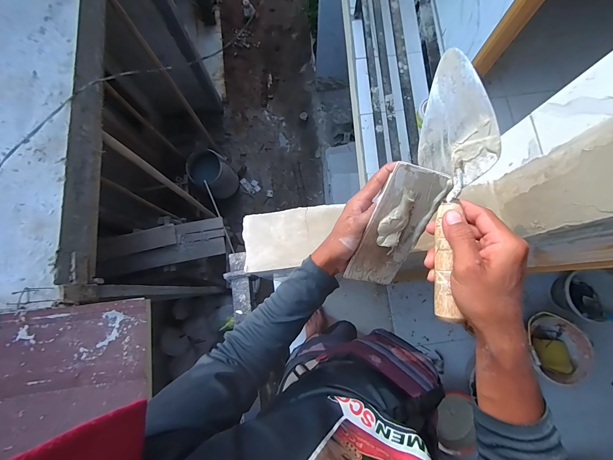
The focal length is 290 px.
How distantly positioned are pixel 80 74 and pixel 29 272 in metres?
1.11

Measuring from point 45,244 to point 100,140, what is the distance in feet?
2.23

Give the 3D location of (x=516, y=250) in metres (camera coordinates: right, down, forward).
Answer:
(0.195, 0.019, 0.266)

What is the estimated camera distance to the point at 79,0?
1.61 m

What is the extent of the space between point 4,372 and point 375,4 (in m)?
2.39

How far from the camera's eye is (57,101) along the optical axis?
154.0 cm

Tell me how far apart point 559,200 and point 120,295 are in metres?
2.12

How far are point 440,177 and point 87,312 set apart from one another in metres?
1.49

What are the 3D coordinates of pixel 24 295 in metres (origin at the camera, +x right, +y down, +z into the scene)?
(-1.273, 0.297, 1.297)

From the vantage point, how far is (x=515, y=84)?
1.78m

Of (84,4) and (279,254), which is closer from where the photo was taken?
(279,254)

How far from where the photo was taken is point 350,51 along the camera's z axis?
204.8 cm

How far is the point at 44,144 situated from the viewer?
151.4cm

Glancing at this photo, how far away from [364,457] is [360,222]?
0.908 ft

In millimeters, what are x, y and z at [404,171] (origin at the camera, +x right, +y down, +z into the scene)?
(117, -69, 341)

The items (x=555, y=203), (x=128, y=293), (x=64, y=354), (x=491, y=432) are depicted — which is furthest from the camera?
(x=128, y=293)

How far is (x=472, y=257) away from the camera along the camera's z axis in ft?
0.90

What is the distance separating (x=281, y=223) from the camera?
1.611 ft

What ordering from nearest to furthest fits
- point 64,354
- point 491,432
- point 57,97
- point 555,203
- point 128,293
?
point 491,432
point 555,203
point 64,354
point 57,97
point 128,293

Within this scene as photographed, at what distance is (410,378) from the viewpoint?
549 mm

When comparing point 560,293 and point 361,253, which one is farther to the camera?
point 560,293

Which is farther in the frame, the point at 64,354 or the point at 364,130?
the point at 364,130

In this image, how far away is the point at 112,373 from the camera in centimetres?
121.1
